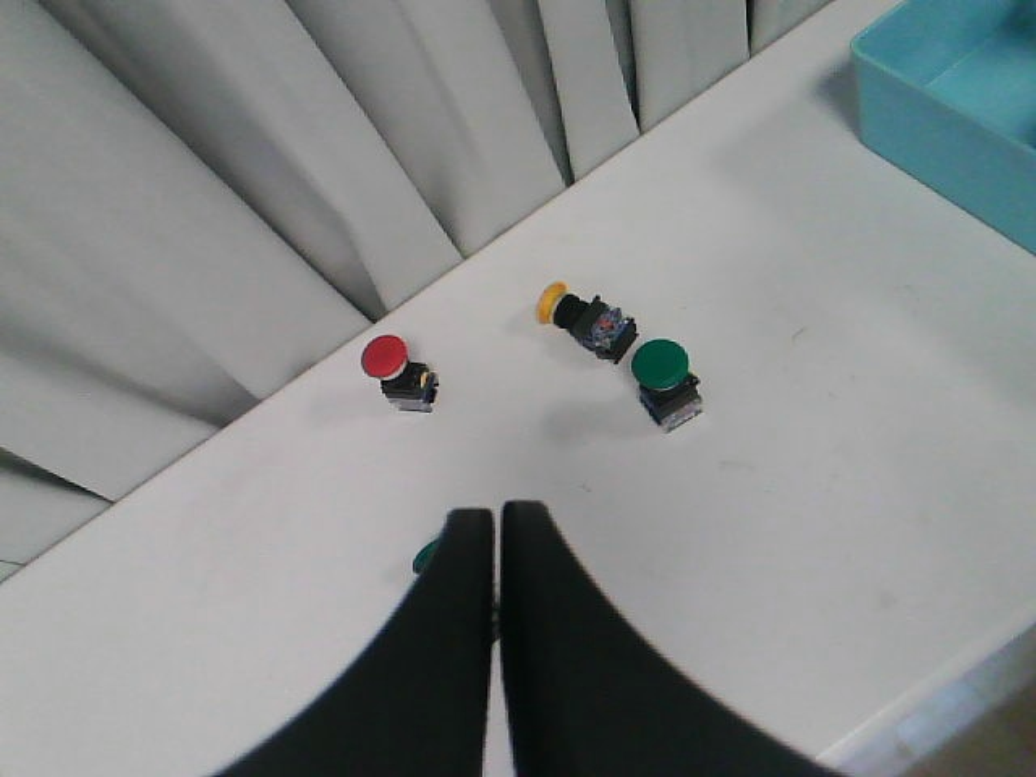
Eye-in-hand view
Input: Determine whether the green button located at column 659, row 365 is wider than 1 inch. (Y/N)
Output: Y
